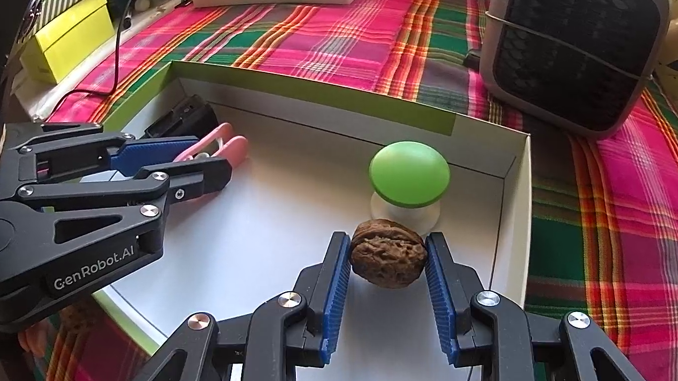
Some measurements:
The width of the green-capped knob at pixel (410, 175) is 3cm.
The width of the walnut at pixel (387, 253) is 3cm.
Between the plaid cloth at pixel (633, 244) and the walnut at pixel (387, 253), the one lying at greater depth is the plaid cloth.
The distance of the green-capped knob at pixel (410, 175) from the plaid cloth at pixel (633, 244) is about 15cm.
